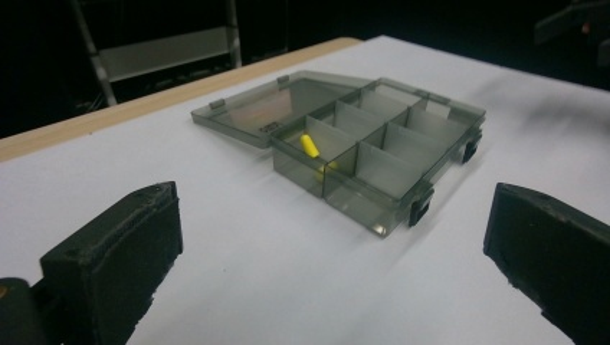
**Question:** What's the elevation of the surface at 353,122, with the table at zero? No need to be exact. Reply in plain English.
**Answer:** Measured up from the table, the surface at 353,122 is at 1 in.

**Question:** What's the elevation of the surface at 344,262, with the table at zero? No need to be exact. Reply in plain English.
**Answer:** The surface at 344,262 is 0 in above the table.

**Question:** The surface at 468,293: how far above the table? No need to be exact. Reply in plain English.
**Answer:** Relative to the table, the height of the surface at 468,293 is 0 in.

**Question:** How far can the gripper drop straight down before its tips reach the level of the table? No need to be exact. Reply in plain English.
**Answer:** The fingertips are 5 in off the table.

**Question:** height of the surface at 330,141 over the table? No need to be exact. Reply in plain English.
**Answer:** Measured up from the table, the surface at 330,141 is at 1 in.

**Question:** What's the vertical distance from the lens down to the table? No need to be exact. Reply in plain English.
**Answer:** The lens's height over the table is 8 in.

